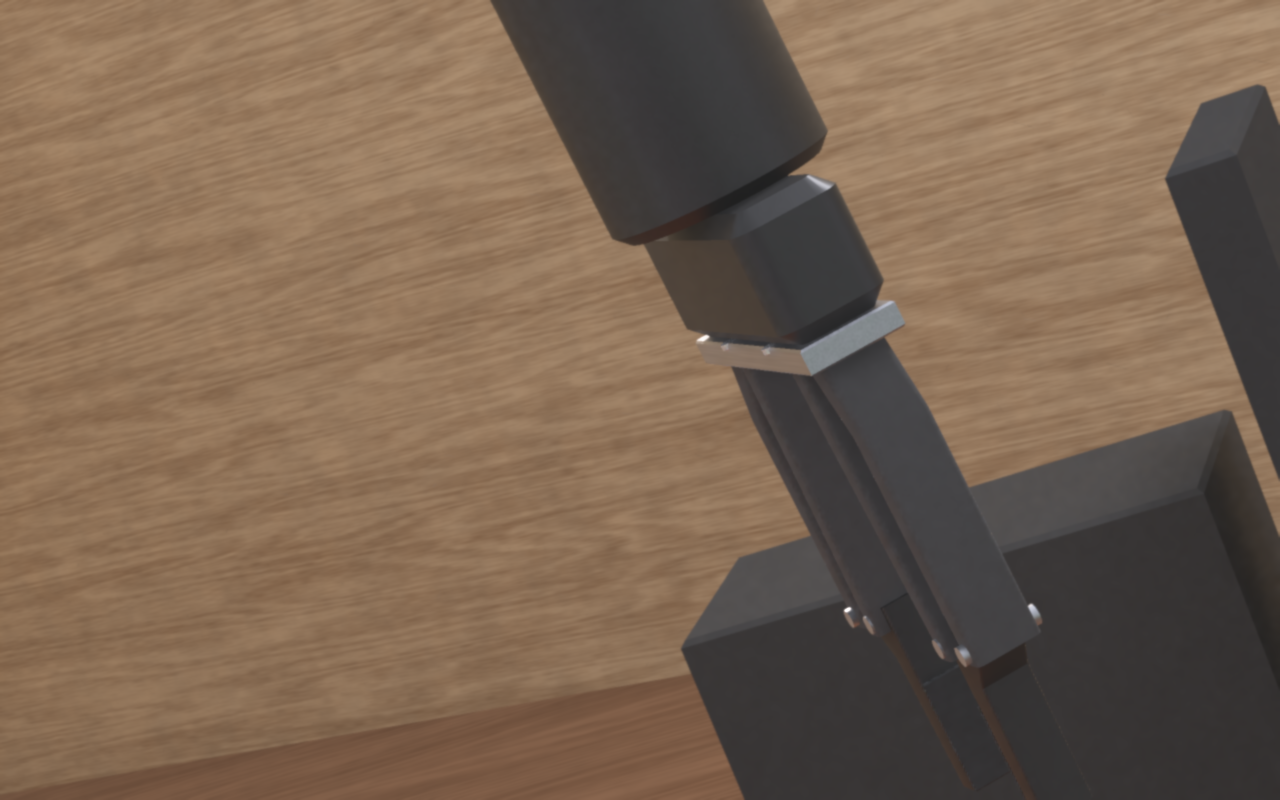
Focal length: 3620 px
Would you say the spot at (537, 619) or the spot at (746, 591) is farther from the camera? Use a full sentence.
Of the spot at (537, 619) and the spot at (746, 591), the one sitting further away is the spot at (537, 619).
how about the spot at (749, 626), is it farther than 1 m from the camera
yes
checking depth order, the spot at (659, 131) or the spot at (388, 511) nearer the camera? Use a full sentence.
Of the two, the spot at (659, 131) and the spot at (388, 511), the one nearest the camera is the spot at (659, 131).
